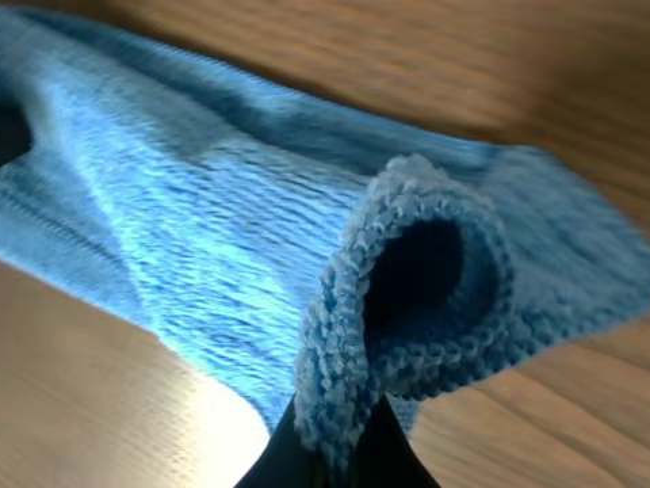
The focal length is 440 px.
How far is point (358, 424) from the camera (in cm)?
6.7
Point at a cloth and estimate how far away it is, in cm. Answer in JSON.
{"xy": [194, 204], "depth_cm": 15.7}
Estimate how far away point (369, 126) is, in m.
0.155
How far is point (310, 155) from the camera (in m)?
0.160
